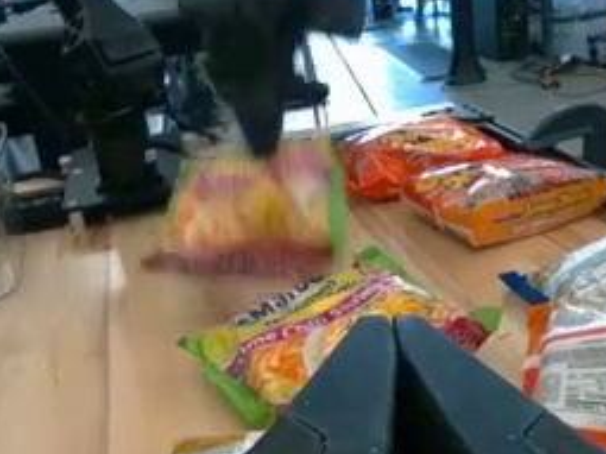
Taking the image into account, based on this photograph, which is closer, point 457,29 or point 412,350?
point 412,350

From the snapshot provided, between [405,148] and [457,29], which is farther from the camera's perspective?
[457,29]

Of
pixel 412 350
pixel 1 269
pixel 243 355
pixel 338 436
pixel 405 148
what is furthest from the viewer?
pixel 405 148

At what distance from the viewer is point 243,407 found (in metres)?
0.40

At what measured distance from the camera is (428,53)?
5349 millimetres

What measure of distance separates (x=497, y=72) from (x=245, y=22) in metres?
4.66

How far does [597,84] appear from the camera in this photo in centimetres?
423.0

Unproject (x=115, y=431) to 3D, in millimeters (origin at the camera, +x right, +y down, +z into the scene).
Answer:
(-100, 109, 417)

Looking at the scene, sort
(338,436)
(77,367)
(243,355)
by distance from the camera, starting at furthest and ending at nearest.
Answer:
(77,367) → (243,355) → (338,436)

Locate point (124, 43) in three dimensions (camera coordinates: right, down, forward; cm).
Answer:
(-15.7, -16.2, 68.1)

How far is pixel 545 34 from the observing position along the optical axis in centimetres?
492.8

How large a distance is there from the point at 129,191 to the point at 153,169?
0.107 ft

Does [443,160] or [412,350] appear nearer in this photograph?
[412,350]

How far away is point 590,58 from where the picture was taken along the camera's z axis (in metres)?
4.70

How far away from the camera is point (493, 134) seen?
29.88 inches

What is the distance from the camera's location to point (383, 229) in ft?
2.04

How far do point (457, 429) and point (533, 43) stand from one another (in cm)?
537.7

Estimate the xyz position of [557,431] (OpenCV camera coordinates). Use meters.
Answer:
(0.023, 0.019, 0.070)

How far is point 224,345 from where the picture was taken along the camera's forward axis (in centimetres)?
43.4

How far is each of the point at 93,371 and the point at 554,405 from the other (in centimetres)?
27.7

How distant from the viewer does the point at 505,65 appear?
16.343ft

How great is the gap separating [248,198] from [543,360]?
233 mm

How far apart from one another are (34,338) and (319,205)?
0.21m
